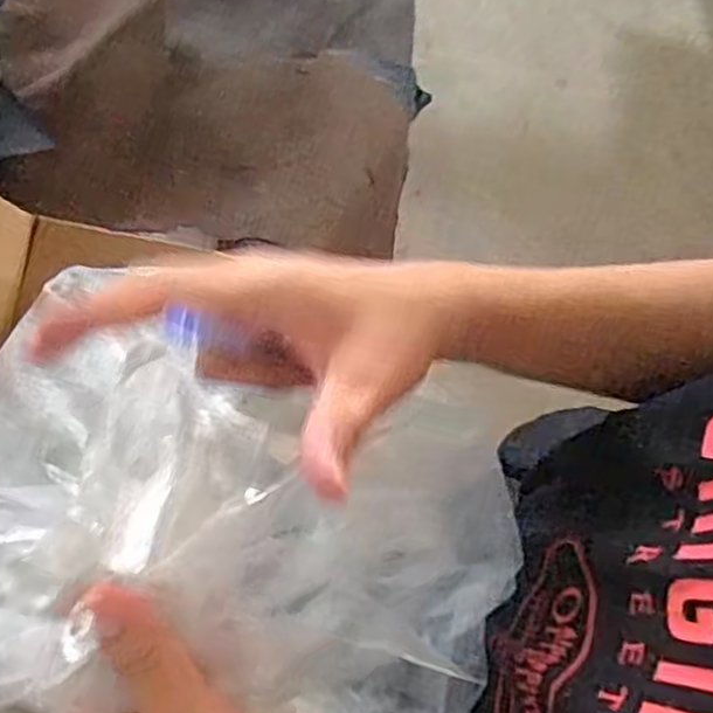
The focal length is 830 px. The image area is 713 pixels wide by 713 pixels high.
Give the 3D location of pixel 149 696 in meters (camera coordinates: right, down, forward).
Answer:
(-0.071, 0.113, 0.283)

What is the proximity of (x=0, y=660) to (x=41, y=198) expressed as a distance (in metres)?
0.730

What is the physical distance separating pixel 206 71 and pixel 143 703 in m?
0.810

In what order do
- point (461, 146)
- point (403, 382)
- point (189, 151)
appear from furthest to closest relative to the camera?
1. point (461, 146)
2. point (189, 151)
3. point (403, 382)

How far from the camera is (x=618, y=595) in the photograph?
0.343 m

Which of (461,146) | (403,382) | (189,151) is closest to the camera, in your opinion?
(403,382)

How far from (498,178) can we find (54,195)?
4.128 ft

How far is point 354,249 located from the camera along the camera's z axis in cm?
94.0

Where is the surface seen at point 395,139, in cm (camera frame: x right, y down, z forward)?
(4.3, -26.7, 101.4)

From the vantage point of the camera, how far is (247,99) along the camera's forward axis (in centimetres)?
95.2

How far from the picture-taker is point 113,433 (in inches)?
12.38

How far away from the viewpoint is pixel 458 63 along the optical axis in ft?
6.528

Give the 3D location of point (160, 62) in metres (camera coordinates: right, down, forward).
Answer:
(-0.230, -0.346, 0.923)

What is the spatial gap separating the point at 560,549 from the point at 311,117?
70.4 centimetres

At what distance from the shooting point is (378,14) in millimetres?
1032

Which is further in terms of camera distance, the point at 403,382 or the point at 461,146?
the point at 461,146

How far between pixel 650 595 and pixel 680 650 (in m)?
0.027

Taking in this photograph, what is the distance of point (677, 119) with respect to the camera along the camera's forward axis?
1.956 metres

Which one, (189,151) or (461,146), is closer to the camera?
(189,151)

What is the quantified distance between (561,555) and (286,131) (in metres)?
0.689

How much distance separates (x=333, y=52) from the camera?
99.9cm

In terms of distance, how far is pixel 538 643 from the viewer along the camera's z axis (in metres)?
0.368
